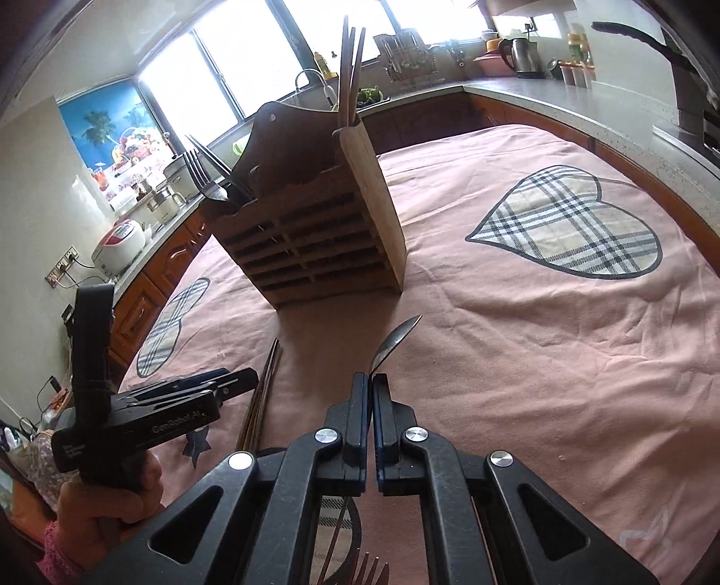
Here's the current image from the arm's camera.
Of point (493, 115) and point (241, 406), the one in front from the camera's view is point (241, 406).
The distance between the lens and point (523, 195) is 0.26 meters.
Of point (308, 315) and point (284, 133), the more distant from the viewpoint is point (308, 315).
